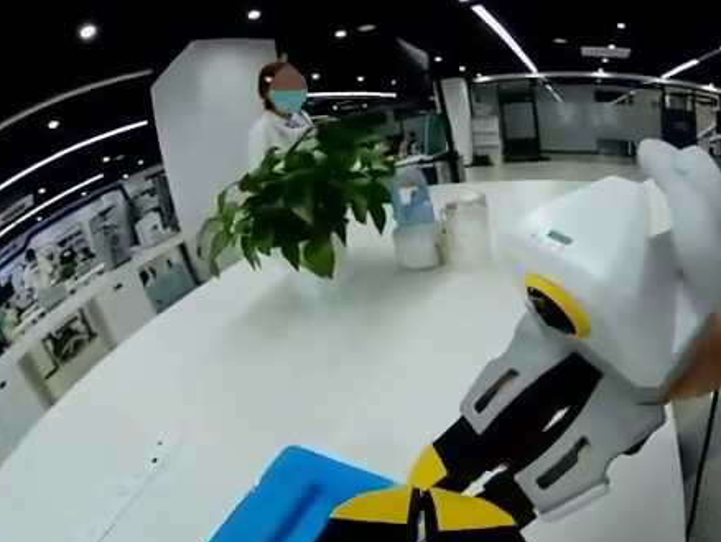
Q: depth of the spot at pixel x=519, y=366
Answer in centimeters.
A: around 14.1 cm
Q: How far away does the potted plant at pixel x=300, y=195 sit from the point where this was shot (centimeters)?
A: around 54.2 cm
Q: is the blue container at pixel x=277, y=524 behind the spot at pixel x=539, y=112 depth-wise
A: no
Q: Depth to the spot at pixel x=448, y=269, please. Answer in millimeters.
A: around 686 mm
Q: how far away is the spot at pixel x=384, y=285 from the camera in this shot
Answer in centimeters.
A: around 68.1 cm
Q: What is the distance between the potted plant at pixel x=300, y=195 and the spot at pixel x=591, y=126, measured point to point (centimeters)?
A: around 591.1 cm
